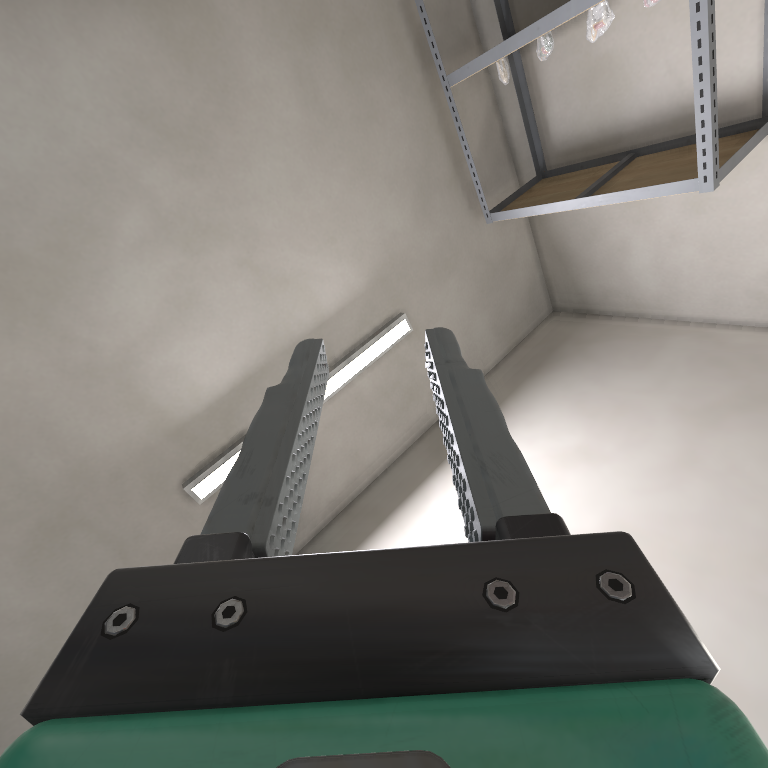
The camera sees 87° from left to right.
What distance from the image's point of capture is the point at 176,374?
147.4 cm

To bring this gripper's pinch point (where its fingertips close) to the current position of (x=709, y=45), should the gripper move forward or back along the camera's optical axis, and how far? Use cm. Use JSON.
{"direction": "forward", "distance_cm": 84.7}

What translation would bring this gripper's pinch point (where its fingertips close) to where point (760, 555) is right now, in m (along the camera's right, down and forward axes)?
(1.058, 0.494, 0.963)

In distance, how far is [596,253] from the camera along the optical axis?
6.911 ft

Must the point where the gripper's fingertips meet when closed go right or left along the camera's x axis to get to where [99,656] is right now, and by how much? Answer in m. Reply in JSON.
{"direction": "left", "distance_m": 0.033}

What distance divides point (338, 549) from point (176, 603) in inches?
75.55

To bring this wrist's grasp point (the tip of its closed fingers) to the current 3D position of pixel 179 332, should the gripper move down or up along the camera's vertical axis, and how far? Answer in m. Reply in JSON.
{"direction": "up", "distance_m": 0.172}

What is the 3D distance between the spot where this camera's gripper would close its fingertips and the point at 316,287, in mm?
1598

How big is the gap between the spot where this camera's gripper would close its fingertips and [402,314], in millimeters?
1778

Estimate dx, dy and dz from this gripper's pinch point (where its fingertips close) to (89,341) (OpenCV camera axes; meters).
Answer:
(-0.955, -0.125, 1.145)

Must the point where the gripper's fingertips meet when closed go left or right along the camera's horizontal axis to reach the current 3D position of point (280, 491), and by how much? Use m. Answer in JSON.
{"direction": "left", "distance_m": 0.020}

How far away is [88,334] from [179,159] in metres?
0.649

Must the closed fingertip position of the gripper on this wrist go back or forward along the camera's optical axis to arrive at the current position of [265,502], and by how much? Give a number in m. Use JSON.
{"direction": "back", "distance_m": 0.081}

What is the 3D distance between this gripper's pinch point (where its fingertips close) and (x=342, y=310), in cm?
165.1

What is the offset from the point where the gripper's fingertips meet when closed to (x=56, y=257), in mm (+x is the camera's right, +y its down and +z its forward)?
(-991, -371, 1057)

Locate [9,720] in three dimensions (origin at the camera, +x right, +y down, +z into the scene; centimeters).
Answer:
(-132.1, 118.7, 142.3)

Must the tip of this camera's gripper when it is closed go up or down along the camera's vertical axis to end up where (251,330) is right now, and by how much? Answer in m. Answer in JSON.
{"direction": "up", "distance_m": 0.197}

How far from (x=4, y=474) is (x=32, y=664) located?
0.724m

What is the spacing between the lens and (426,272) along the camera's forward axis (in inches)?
77.98

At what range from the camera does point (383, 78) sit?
1.654 metres
